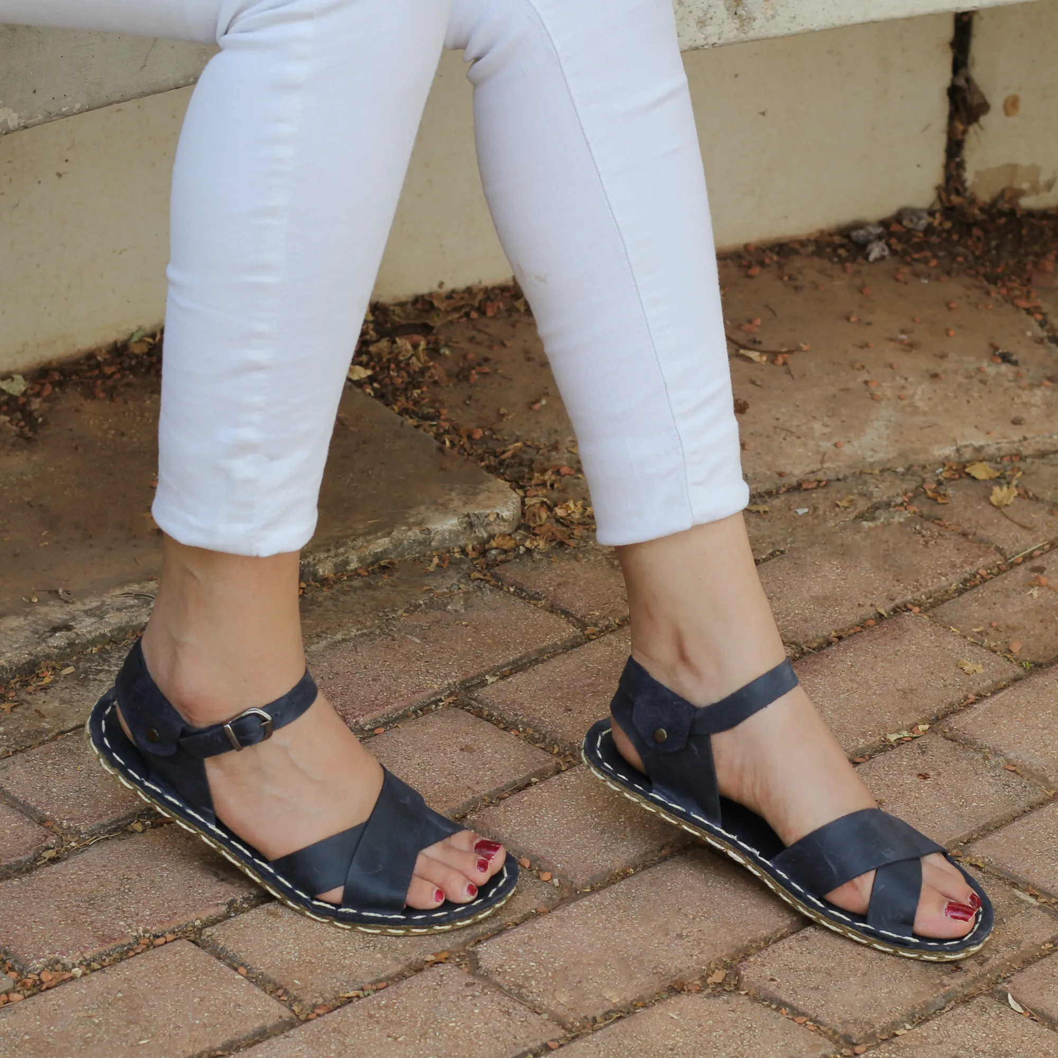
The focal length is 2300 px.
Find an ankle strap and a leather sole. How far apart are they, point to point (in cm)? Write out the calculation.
Ankle strap: at (187, 737), depth ≈ 118.0 cm
Leather sole: at (218, 843), depth ≈ 120.1 cm
Difference across the image ≈ 5.9 cm
Depth difference = 120.1 − 118.0 = 2.1 cm
Total distance = √(difference across the image² + depth difference²) = √(5.9² + 2.1²) = 6.3 cm
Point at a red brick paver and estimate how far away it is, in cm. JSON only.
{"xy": [349, 951], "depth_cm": 117.1}
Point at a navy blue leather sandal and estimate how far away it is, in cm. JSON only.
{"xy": [309, 866], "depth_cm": 118.3}
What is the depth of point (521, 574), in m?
1.56
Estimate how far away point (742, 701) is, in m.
1.21
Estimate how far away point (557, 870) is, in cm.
124.0
